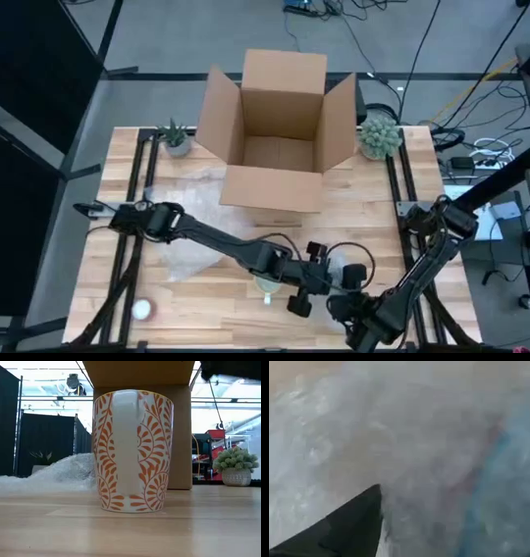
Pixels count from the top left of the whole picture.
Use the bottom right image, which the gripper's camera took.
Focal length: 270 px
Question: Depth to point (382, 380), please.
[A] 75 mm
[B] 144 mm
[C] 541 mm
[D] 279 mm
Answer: B

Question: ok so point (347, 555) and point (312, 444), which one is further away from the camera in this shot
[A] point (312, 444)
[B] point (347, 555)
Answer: A

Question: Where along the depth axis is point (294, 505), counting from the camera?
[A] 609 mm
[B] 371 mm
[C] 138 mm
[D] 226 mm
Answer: C

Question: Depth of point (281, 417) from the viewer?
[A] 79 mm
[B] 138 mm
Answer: B

